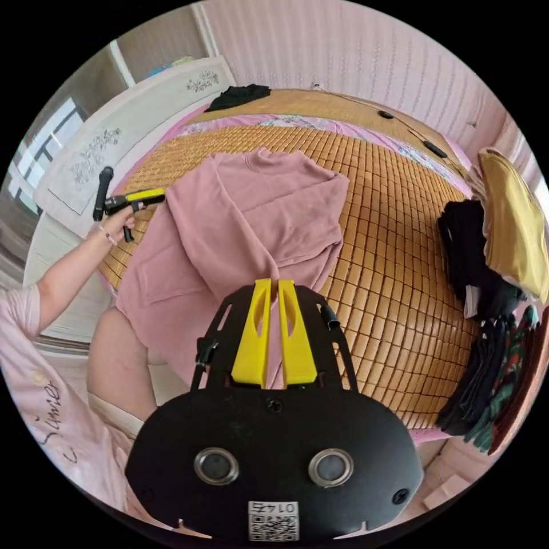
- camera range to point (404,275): 27.1 cm
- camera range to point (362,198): 34.0 cm
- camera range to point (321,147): 40.5 cm
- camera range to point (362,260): 29.1 cm
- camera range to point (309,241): 29.6 cm
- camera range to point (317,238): 29.5 cm
